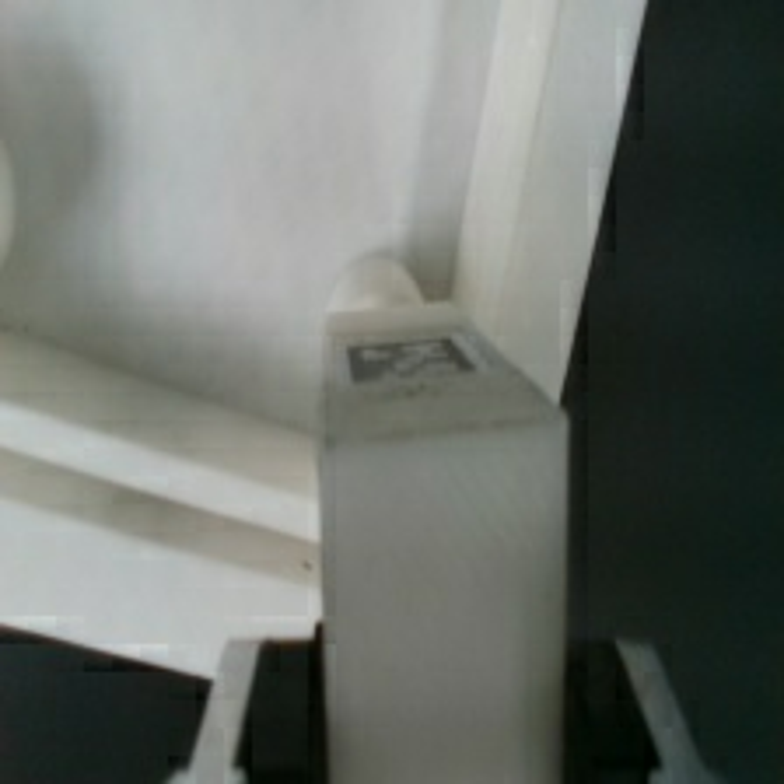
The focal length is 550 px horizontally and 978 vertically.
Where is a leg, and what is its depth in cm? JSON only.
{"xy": [439, 526], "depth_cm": 6.6}
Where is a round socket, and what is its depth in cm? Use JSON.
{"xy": [379, 274], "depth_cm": 15.4}
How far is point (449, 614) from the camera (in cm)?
6.8
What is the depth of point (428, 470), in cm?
6.5
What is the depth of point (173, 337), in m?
0.155
